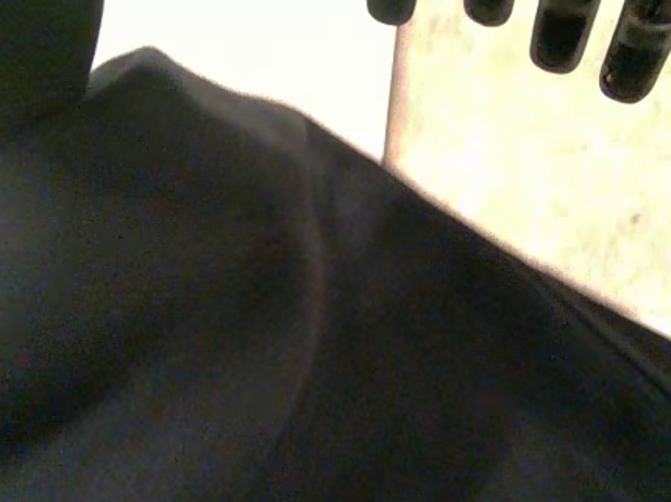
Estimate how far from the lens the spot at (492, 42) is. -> 74.3 cm
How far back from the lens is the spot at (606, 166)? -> 65.5 cm
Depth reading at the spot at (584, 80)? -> 66.3 cm
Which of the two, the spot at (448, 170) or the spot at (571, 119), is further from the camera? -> the spot at (448, 170)
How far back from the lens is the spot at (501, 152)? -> 74.9 cm
